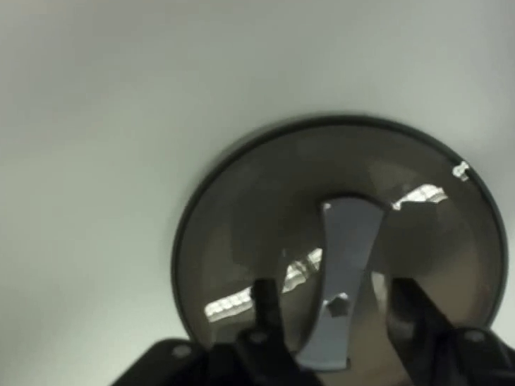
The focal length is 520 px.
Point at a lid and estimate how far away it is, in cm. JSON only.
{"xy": [343, 205], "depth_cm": 16.3}
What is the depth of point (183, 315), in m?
0.188
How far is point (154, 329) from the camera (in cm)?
19.8
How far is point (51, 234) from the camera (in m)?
0.185
